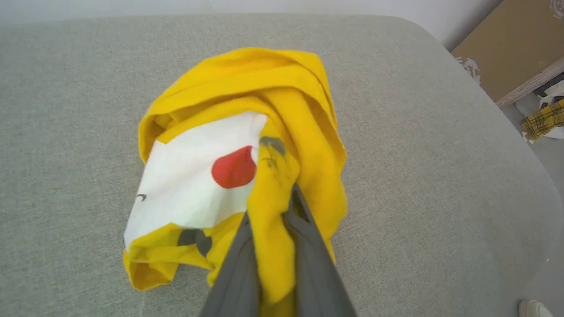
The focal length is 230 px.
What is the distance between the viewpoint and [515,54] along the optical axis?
668 mm

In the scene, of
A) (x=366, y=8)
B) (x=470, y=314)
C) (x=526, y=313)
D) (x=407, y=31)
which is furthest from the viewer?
(x=366, y=8)

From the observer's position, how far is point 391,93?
0.330 meters

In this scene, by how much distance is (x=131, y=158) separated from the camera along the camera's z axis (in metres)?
0.183

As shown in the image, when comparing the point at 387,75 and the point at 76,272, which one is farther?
the point at 387,75

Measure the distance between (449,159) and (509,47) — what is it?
28.07 inches

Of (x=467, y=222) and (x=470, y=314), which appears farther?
(x=467, y=222)

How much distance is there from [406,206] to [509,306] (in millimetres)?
170

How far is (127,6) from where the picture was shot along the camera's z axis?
0.375 m

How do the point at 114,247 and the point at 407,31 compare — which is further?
the point at 407,31

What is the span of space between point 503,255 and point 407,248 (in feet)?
0.509

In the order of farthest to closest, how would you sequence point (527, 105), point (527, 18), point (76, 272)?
point (527, 105)
point (527, 18)
point (76, 272)

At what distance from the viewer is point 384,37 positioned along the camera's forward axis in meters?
0.419

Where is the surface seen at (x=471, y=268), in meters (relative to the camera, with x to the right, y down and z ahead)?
(0.206, 0.120, 0.244)

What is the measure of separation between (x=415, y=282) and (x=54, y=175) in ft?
1.023

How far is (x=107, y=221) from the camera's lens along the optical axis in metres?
0.159

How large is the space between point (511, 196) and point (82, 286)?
1.599 feet

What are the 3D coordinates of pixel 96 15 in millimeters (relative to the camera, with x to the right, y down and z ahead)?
(-306, -236, 369)

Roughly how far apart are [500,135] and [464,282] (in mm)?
297

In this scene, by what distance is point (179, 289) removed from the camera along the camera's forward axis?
0.506 feet

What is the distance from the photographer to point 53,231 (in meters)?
0.148

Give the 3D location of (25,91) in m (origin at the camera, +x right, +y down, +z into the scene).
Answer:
(-0.221, -0.058, 0.191)

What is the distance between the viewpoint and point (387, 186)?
24.6 cm
